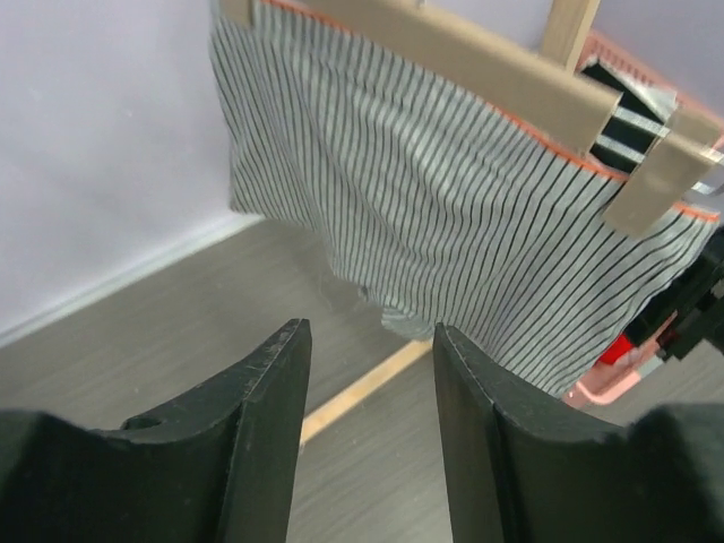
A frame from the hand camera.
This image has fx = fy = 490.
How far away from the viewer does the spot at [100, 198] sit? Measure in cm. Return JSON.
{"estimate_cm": 61.8}

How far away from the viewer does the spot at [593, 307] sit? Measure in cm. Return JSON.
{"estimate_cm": 27.7}

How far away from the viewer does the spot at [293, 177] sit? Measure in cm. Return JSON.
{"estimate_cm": 38.7}

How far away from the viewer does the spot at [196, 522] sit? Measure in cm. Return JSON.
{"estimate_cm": 6.5}

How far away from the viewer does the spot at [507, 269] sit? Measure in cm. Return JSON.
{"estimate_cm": 29.5}

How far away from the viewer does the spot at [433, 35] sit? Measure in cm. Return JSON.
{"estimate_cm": 21.7}

